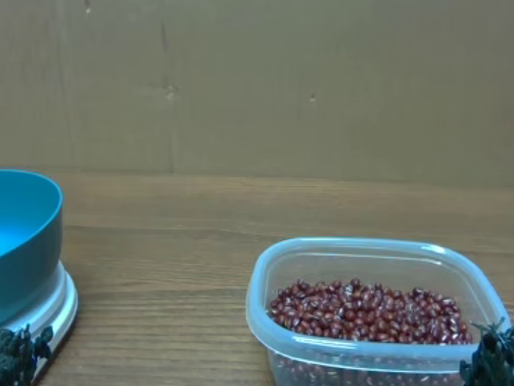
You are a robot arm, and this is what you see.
Sliding the camera sideways to centre the dark red-brown beans at (363,310), which way should it move, left or right?
Answer: right
From the wrist camera's view, if the gripper slides right, is it moving toward or away from the dark red-brown beans at (363,310)?
Answer: toward
To move the white scale at (60,317) farther from the frame's centre, would a left or right pan of the camera help?
Answer: right
